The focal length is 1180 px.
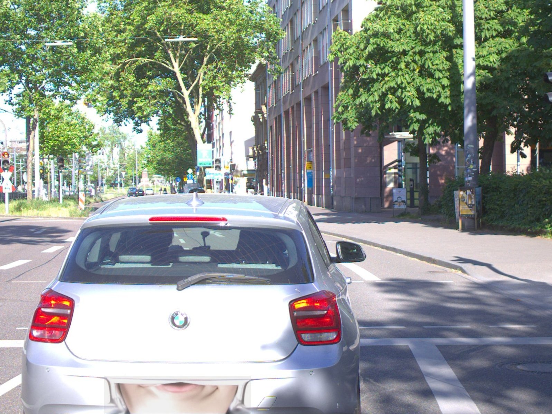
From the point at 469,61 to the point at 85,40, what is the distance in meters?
30.4

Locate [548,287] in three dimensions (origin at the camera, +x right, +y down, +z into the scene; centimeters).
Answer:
(394, 115, 1713)

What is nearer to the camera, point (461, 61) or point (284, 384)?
point (284, 384)

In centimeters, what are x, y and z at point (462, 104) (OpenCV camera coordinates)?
(651, -356, 4140)

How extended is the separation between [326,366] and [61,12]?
184 feet

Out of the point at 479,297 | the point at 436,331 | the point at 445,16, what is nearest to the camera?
the point at 436,331

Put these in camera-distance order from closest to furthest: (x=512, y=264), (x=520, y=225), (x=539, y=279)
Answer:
(x=539, y=279) < (x=512, y=264) < (x=520, y=225)

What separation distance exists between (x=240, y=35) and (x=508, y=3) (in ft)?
138

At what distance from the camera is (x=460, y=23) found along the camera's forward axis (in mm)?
35553

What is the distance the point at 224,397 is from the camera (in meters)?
5.61

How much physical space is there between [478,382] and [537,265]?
11870mm

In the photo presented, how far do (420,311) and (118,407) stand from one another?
8.52 meters

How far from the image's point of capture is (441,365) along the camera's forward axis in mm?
9803

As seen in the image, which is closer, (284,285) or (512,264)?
(284,285)

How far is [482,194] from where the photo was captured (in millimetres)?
34085

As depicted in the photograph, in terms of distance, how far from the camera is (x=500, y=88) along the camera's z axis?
128 ft

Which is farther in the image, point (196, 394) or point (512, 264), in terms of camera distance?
point (512, 264)

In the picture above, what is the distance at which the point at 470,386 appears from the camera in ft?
29.1

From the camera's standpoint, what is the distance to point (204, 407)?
18.8 ft

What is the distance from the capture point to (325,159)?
248 ft

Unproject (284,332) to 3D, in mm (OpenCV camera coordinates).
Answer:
(39, 597, 5672)

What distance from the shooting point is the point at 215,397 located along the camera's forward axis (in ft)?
18.4

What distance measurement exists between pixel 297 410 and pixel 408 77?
1224 inches
